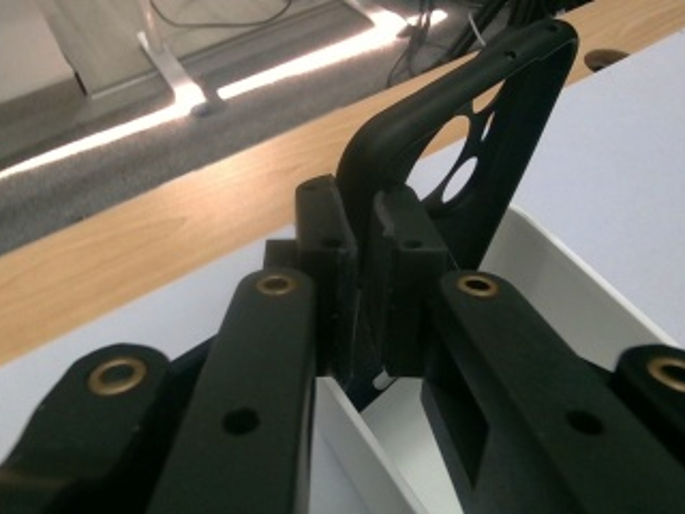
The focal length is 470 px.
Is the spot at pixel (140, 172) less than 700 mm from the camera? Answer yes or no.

No

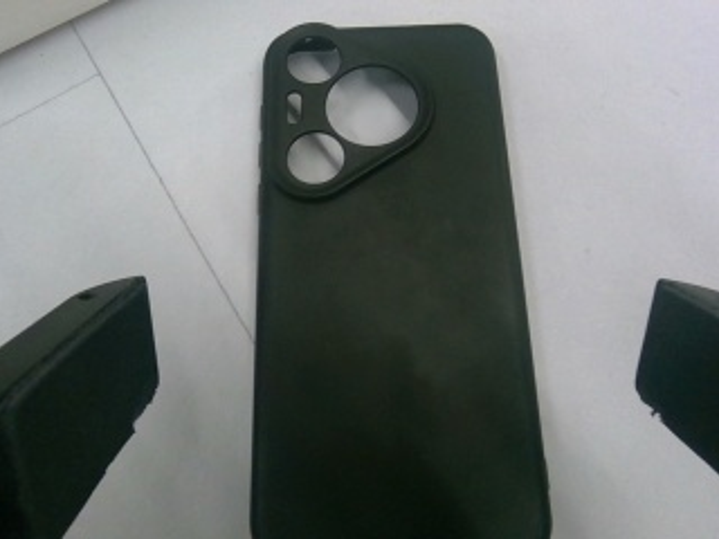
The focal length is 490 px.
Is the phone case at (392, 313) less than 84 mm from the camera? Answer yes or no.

No

